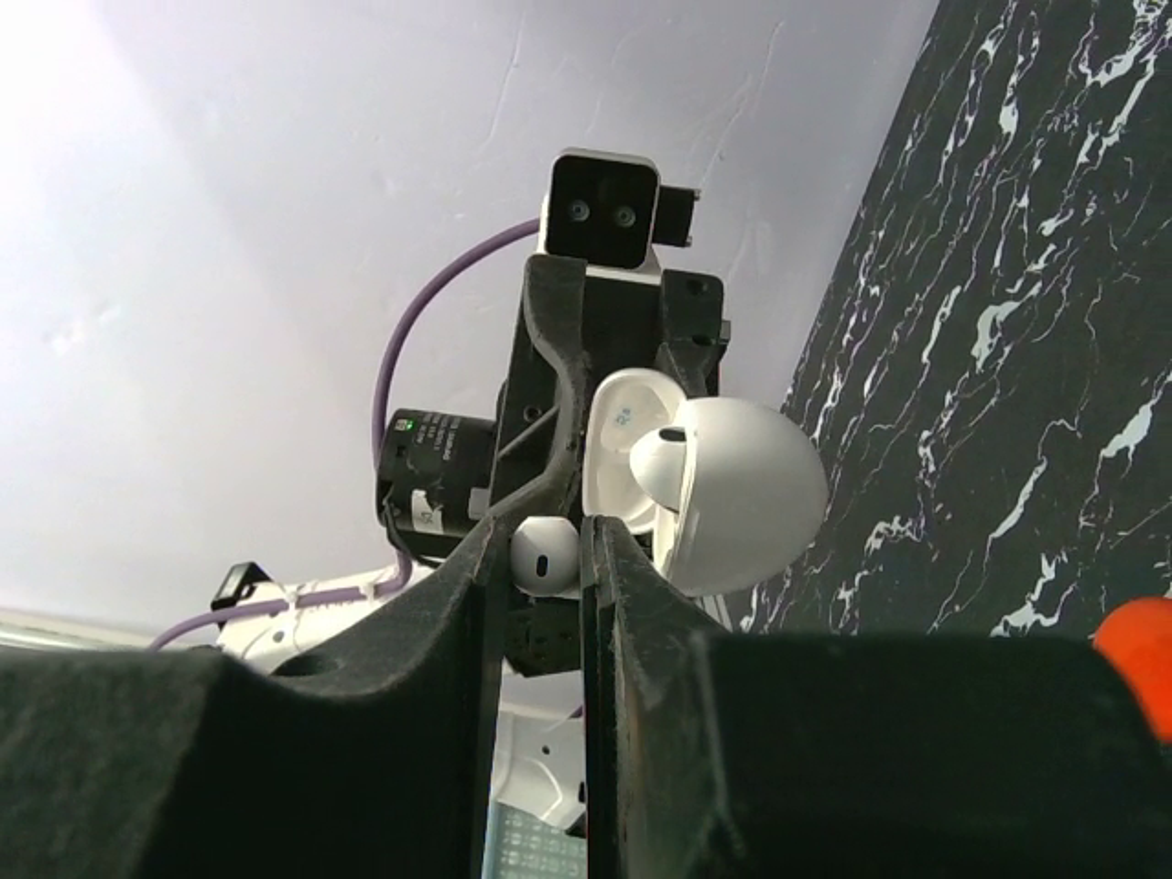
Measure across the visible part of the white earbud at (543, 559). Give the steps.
Physical size ≈ 1.5 cm
Opposite edges: (543, 517), (543, 596)
Apparent size = 596 - 517 = 79 px
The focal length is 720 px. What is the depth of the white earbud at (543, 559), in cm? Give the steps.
Distance = focal length · physical size / apparent size = 720 · 1.5 / 79 = 13.7 cm
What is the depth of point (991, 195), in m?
0.44
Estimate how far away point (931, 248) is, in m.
0.49
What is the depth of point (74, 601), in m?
0.85
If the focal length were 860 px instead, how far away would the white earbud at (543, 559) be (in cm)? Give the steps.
Distance = focal length · physical size / apparent size = 860 · 1.5 / 79 = 16.3 cm
